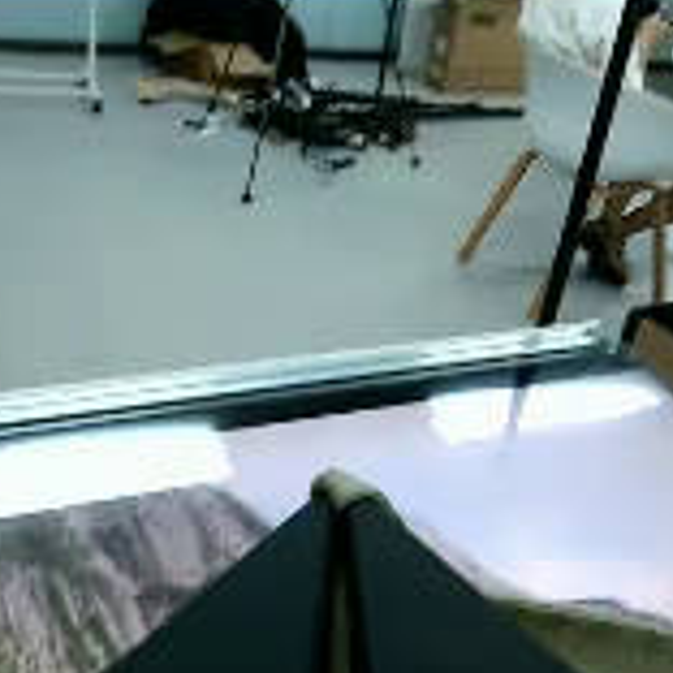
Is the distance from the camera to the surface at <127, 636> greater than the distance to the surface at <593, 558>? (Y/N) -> N
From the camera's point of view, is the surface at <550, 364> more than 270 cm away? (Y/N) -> N
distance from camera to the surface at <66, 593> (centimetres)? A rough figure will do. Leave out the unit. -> 85
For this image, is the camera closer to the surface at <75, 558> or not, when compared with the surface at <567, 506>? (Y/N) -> Y
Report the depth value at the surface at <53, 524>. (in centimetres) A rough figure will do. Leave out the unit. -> 92
